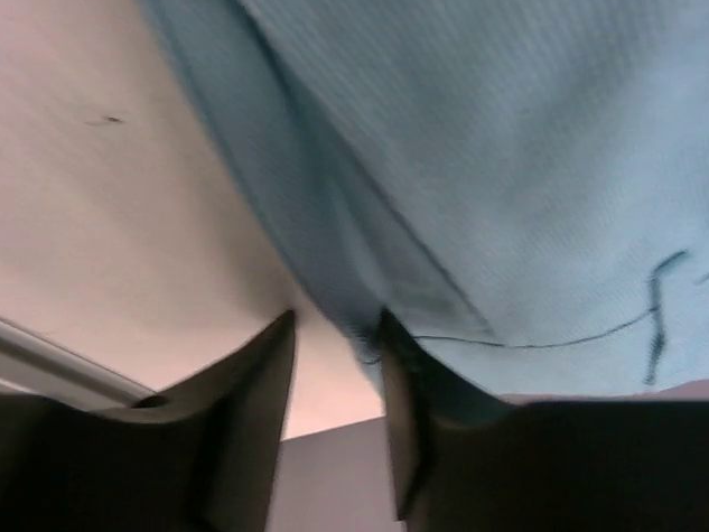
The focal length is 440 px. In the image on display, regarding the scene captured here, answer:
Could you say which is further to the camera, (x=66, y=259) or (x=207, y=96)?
(x=66, y=259)

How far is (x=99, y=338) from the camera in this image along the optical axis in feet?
0.480

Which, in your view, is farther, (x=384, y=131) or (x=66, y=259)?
(x=66, y=259)

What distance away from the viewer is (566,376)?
0.166 m

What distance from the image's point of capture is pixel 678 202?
0.112 m

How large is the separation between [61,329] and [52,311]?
0.035 feet

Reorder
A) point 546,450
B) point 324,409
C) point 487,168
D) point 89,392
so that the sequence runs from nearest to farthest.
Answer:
point 546,450 < point 487,168 < point 89,392 < point 324,409

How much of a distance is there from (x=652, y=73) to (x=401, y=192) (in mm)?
54

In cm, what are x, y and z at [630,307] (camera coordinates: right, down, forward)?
(8.9, 1.3, 14.0)

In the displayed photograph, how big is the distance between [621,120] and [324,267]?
0.076 meters

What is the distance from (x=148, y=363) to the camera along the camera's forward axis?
0.162 m

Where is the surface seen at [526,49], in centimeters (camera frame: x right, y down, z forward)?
(3.1, -3.9, 7.9)

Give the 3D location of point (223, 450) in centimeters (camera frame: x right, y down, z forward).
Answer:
(-1.9, 2.7, 6.4)

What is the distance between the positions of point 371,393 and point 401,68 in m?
0.151

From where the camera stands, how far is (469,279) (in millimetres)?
123

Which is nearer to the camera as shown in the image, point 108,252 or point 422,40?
point 422,40

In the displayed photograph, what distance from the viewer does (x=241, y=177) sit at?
0.315 ft

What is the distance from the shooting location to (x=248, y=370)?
0.091 m

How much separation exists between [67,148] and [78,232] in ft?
0.086

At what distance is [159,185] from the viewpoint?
9.9 centimetres

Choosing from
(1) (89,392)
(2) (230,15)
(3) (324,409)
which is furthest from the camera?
(3) (324,409)

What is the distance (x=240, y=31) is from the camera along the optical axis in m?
0.076

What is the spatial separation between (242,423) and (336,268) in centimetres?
5.5
